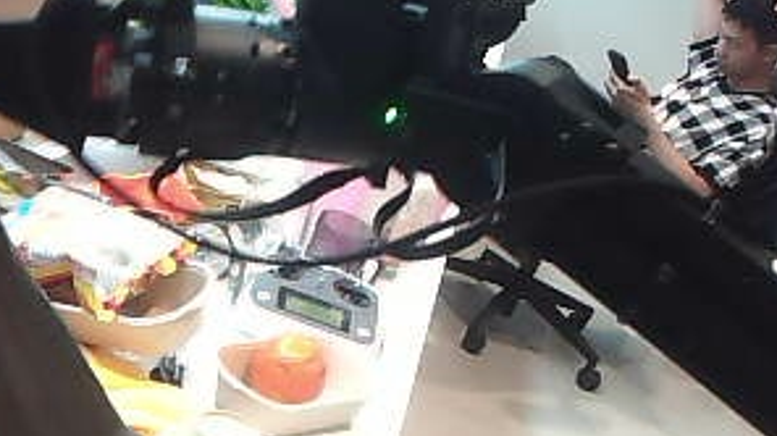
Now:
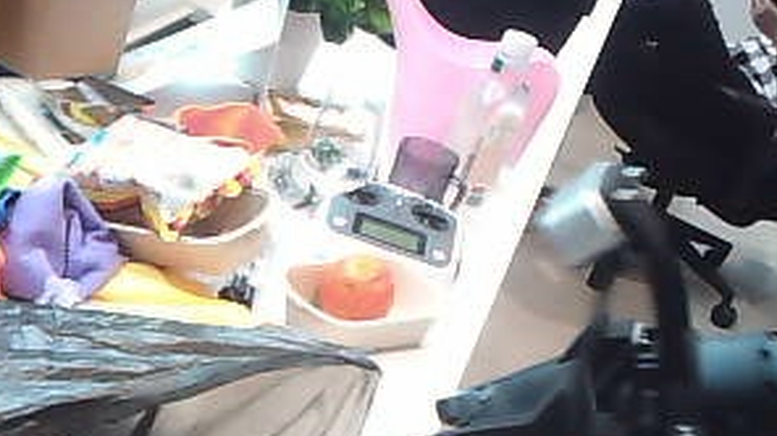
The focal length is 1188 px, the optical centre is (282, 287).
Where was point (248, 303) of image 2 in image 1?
[178, 384]
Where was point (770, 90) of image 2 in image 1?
hidden
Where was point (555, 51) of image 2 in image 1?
hidden
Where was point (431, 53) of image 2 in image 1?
hidden
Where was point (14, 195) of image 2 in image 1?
out of view
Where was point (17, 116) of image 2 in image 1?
out of view
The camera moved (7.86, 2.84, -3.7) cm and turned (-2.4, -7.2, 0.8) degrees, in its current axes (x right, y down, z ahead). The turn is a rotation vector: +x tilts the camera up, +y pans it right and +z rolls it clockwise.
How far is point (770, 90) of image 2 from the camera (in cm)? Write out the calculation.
Same point in image 1: hidden, so can't triangulate
Depth: about 327.6 cm
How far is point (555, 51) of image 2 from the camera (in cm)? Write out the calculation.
Same point in image 1: hidden, so can't triangulate
Depth: about 209.7 cm
